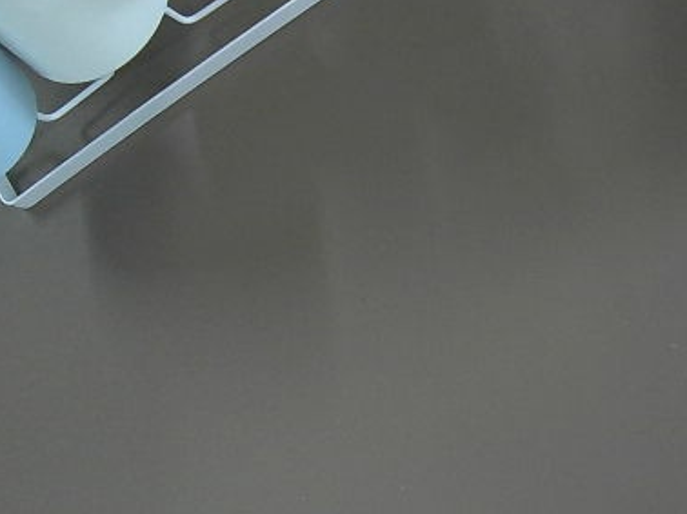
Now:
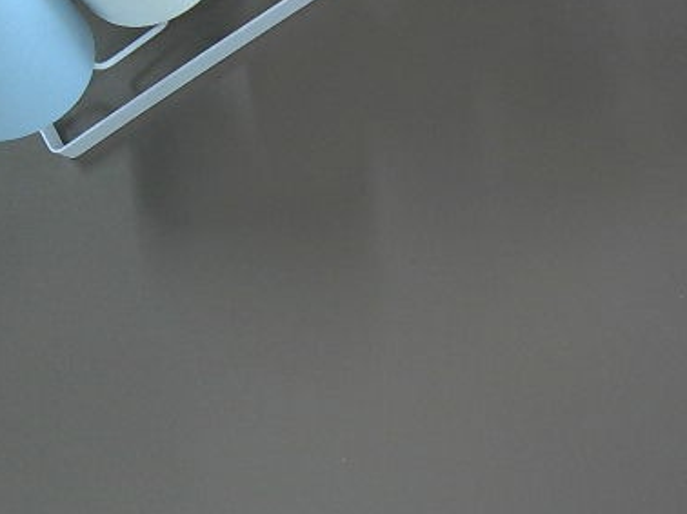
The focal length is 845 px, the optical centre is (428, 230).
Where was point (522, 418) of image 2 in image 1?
[476, 449]
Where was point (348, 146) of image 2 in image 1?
[296, 186]
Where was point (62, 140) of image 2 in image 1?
[16, 191]
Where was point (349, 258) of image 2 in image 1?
[301, 297]
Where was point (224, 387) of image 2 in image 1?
[183, 430]
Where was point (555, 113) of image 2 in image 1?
[496, 146]
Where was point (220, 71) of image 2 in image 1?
[169, 117]
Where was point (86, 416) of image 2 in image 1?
[48, 464]
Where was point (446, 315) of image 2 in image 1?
[397, 349]
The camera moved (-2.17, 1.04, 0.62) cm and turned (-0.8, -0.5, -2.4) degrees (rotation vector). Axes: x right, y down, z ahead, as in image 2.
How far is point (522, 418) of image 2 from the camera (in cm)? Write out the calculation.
Same point in image 1: (476, 449)
Lens distortion: small
Corrected for the turn = (476, 449) rotated by (0.8, 0.5, 2.4) degrees = (474, 439)
Disparity in x = 474 − 522 = -48 px
Pixels from centre = 474 − 428 = 46 px
Depth = (focal length × move right − pixels from centre × move ahead) / disparity = (845 × (-2.17) − 46 × 0.62) / (-48) = (-1833.65 − 28.52) / (-48) = -1862.17 / (-48) = 38.8 cm
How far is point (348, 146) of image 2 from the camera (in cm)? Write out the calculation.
Same point in image 1: (296, 186)
Lens distortion: small
Corrected for the turn = (296, 186) rotated by (0.8, 0.5, 2.4) degrees = (306, 169)
Disparity in x = 306 − 348 = -42 px
Pixels from centre = 306 − 428 = -122 px
Depth = (focal length × move right − pixels from centre × move ahead) / disparity = (845 × (-2.17) − (-122) × 0.62) / (-42) = (-1833.65 − (-75.64)) / (-42) = -1758.01 / (-42) = 41.9 cm
